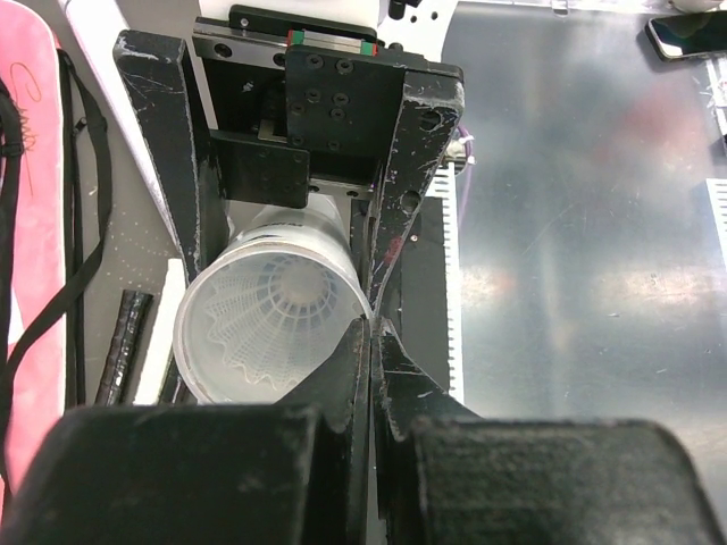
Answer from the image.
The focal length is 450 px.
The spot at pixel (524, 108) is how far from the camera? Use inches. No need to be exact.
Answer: 24 in
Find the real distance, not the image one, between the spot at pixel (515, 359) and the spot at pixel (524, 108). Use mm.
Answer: 340 mm
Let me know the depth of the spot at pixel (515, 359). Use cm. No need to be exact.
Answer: 50 cm
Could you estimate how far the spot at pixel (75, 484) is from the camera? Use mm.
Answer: 31 mm
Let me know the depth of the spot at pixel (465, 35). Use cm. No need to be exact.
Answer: 63 cm
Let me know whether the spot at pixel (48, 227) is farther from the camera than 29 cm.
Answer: Yes
